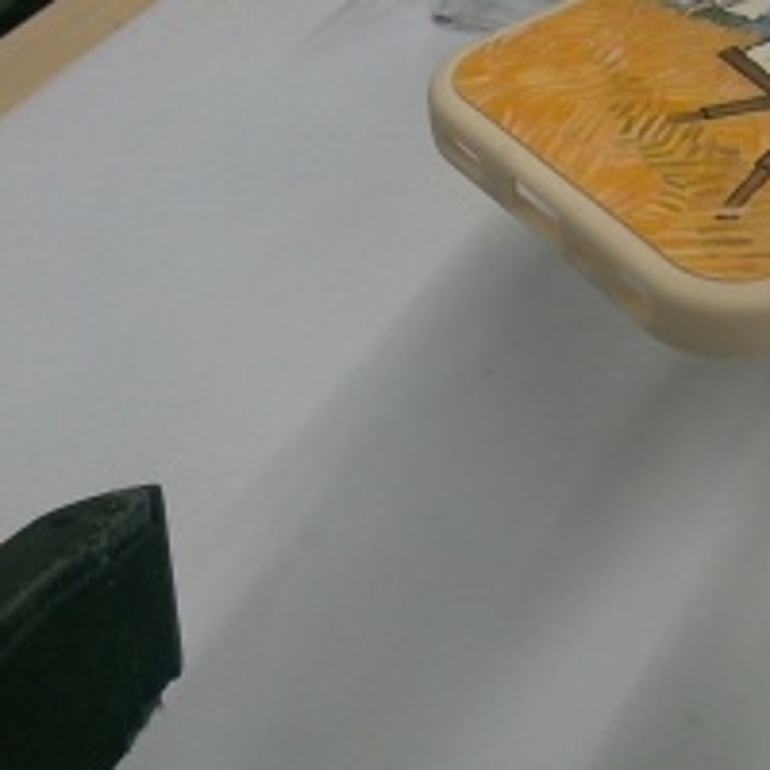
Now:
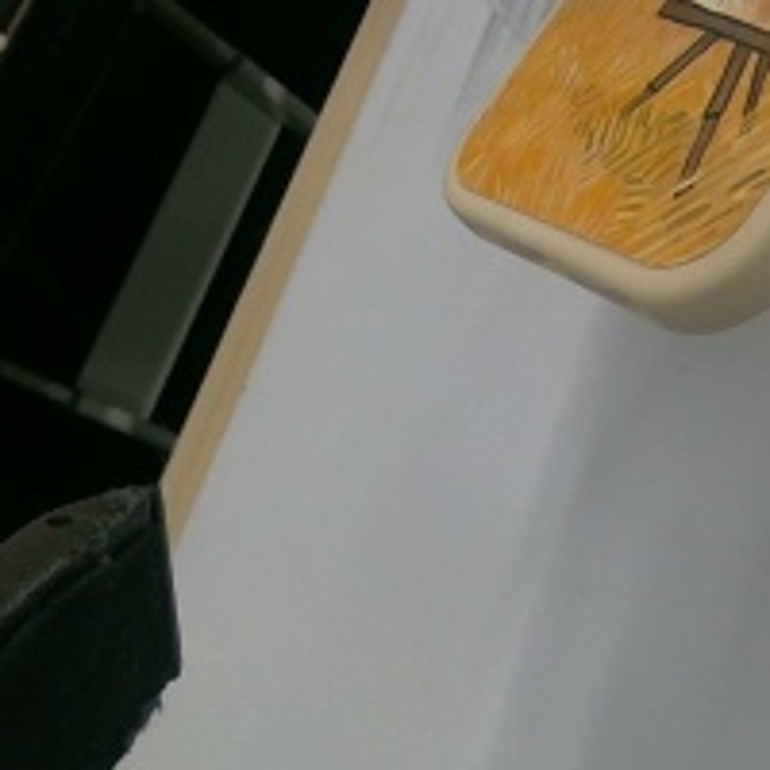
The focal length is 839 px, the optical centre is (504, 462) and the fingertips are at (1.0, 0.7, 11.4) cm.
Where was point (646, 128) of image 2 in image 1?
[694, 144]
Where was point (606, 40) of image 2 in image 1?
[659, 46]
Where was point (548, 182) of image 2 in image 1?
[572, 140]
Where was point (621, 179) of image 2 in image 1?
[660, 175]
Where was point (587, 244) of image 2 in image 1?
[610, 217]
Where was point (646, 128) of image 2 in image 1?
[694, 144]
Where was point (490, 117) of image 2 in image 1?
[506, 47]
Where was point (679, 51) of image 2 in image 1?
[738, 97]
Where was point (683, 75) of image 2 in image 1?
[740, 118]
